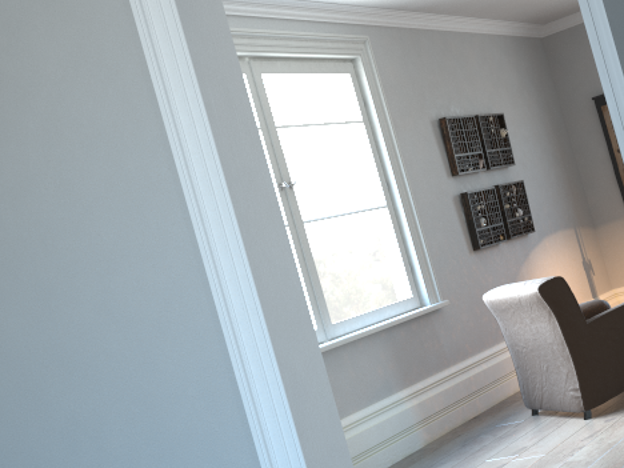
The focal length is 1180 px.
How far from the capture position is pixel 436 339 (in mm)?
7502

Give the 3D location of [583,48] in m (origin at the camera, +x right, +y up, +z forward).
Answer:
(2.35, 1.60, 10.16)

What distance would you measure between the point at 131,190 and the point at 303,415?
85 centimetres

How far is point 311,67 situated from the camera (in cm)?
718

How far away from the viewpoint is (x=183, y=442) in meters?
3.57

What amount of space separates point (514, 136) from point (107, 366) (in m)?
6.16

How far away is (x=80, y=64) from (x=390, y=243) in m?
4.23

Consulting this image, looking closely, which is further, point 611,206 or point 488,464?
point 611,206

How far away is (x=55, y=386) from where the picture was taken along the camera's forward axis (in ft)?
12.6

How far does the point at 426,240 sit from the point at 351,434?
168 cm

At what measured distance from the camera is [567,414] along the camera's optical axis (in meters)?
6.65

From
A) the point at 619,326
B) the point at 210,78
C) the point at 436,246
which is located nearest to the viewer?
the point at 210,78

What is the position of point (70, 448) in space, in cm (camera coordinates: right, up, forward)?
(-78, -69, 383)

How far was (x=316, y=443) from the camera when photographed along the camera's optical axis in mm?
3386

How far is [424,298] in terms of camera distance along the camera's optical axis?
7.53 m

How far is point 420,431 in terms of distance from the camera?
6.99m

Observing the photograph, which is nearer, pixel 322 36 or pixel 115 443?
pixel 115 443

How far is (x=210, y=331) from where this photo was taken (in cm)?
347

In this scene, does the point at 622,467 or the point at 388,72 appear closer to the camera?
the point at 622,467

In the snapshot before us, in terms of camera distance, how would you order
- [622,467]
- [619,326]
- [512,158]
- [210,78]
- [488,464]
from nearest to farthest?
[210,78] < [622,467] < [488,464] < [619,326] < [512,158]

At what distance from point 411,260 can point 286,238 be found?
13.5 ft

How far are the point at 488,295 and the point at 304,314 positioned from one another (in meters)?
3.57

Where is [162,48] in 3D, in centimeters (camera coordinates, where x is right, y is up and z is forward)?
(-42, 53, 341)
